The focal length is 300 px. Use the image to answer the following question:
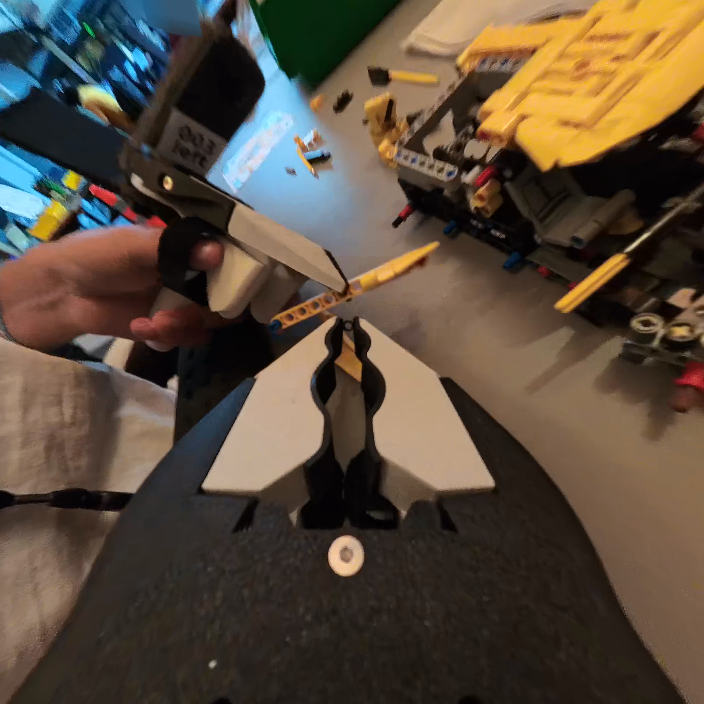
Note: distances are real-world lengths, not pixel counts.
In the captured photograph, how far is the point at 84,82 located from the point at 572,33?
22.200 feet

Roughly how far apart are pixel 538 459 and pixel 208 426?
121mm

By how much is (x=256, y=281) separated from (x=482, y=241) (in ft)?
0.428

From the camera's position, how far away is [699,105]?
0.455ft

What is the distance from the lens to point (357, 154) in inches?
11.44

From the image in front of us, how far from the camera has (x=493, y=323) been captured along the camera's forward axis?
5.89 inches

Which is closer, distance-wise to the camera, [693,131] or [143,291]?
[693,131]

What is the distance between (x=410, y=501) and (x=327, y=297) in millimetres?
110

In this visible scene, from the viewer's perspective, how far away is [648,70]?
8.7 cm

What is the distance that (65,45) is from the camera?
13.436 feet

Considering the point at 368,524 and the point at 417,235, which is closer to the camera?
the point at 368,524

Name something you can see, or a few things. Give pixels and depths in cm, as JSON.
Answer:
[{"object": "beam", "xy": [384, 272], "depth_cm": 13.8}, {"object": "green box", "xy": [323, 30], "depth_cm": 38.0}]

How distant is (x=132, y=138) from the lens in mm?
195

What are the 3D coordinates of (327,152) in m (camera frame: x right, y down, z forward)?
(-0.026, -0.213, 0.315)

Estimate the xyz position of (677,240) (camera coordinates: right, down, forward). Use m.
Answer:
(0.124, -0.042, 0.112)

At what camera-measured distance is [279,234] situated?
143 millimetres

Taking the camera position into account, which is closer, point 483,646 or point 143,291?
point 483,646

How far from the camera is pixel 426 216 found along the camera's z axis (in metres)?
0.206
